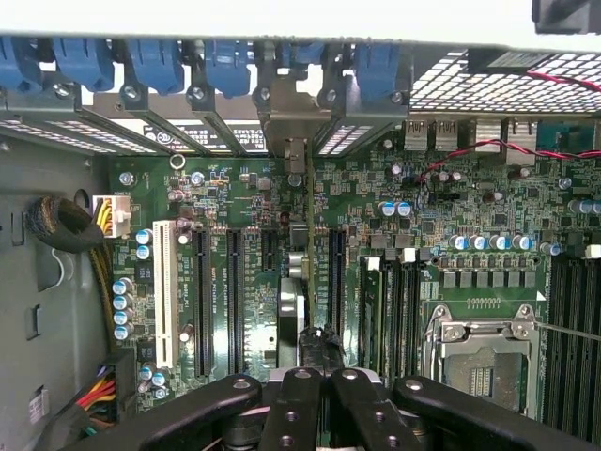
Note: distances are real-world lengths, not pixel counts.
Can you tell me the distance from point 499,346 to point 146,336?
221 millimetres

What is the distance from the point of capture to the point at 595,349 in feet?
0.783

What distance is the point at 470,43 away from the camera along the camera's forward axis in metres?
0.075

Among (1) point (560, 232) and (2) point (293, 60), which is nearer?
(2) point (293, 60)

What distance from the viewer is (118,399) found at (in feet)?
0.672

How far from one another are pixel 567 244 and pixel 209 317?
23.0cm

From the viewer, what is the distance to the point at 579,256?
0.223 meters

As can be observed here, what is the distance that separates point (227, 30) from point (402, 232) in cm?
18.0

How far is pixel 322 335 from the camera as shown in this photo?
15.3 centimetres

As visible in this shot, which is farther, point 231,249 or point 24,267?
point 231,249

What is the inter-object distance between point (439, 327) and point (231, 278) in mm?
133

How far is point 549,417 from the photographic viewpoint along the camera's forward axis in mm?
241

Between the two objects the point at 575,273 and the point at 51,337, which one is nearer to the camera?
the point at 51,337

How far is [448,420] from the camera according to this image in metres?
0.088

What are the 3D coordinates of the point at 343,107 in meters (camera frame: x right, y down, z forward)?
(0.014, -0.038, 0.116)

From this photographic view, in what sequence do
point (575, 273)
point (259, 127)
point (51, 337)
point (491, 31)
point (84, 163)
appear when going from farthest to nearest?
point (575, 273)
point (84, 163)
point (51, 337)
point (259, 127)
point (491, 31)

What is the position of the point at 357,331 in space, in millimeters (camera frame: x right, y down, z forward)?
(36, 63, 231)

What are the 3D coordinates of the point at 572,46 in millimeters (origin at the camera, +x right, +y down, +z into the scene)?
(57, -39, 77)

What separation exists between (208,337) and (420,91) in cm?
17.9

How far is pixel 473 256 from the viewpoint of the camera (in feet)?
0.759

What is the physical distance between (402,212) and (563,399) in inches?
6.55

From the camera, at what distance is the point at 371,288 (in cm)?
22.4

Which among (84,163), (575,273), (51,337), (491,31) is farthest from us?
(575,273)
